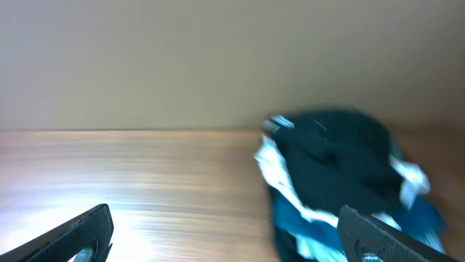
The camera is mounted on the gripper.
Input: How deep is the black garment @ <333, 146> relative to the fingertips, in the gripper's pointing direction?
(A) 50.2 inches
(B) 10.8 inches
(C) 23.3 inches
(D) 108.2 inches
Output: B
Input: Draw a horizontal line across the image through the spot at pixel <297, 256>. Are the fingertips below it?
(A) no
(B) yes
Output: A
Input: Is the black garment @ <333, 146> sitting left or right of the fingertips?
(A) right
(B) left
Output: A
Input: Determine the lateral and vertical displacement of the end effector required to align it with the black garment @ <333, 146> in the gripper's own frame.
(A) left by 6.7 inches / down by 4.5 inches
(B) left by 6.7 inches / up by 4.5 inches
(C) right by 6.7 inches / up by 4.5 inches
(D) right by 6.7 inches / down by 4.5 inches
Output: D
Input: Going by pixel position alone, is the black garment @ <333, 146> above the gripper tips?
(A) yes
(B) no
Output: A
